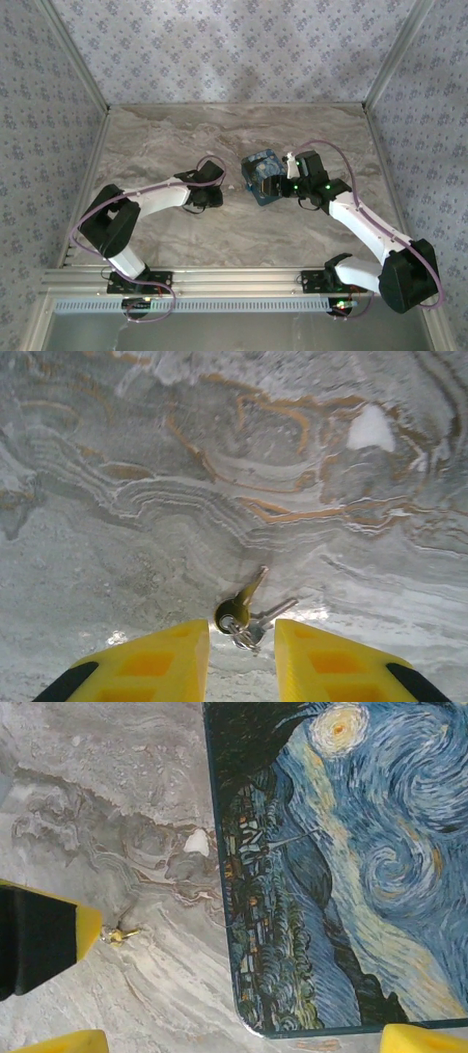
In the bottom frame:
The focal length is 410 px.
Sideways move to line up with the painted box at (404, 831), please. 5.6 centimetres to the right, approximately.
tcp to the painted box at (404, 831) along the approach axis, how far 6.5 centimetres.
